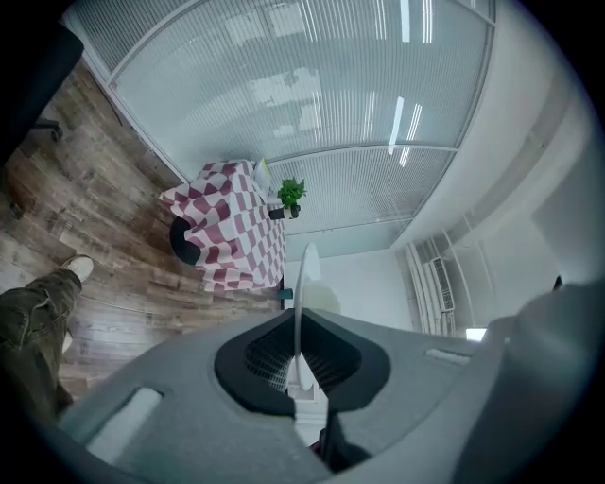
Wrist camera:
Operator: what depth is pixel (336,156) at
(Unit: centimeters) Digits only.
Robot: 94.7
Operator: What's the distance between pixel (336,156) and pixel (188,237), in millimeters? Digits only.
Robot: 1052
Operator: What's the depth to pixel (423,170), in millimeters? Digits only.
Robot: 1011
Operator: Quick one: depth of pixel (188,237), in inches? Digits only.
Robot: 20.4
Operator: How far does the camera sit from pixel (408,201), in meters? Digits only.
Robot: 1.417
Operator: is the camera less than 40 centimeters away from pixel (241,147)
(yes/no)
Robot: no
